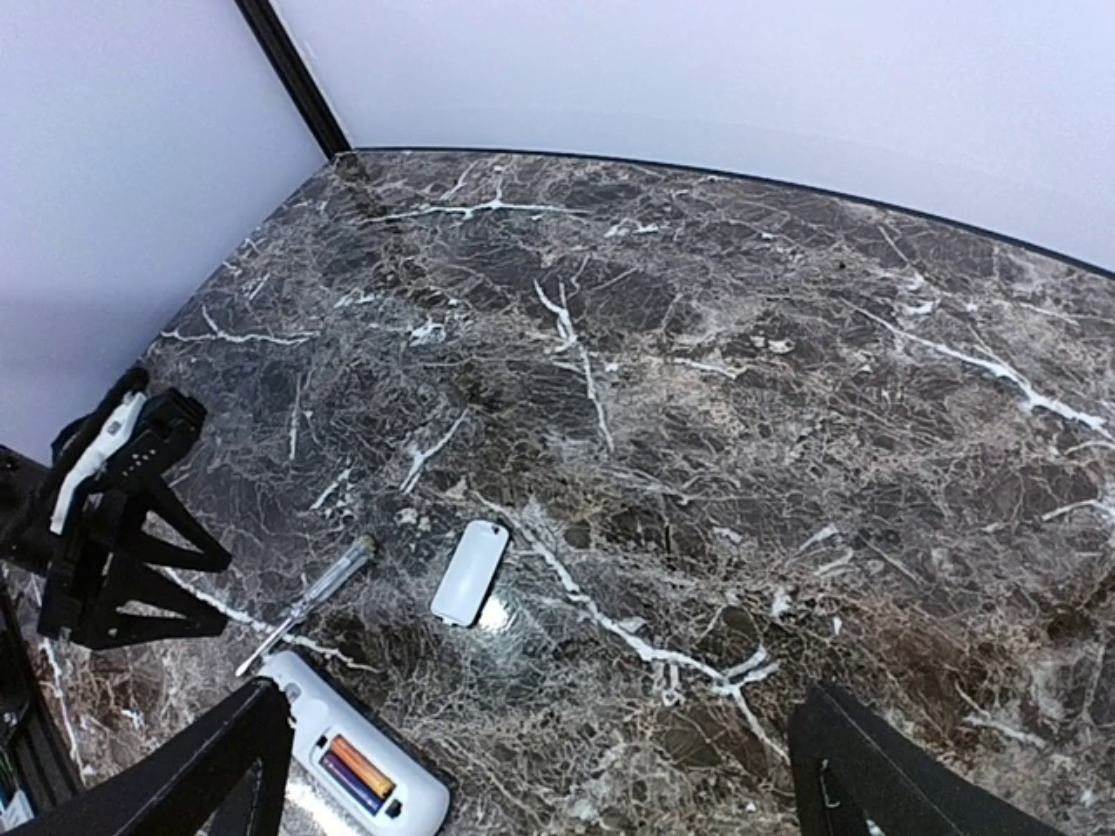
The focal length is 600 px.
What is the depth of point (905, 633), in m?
0.239
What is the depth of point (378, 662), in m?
0.312
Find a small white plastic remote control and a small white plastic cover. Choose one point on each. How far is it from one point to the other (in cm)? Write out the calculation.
Small white plastic remote control: pixel (373, 779), depth ≈ 25.3 cm
Small white plastic cover: pixel (474, 565), depth ≈ 32.6 cm
Offset in the image plane ≈ 10.8 cm
Depth offset = 32.6 − 25.3 = 7.3 cm
Total distance = √(offset in the image plane² + depth offset²) = √(10.8² + 7.3²) = 13.0 cm
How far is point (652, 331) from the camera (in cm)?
39.2
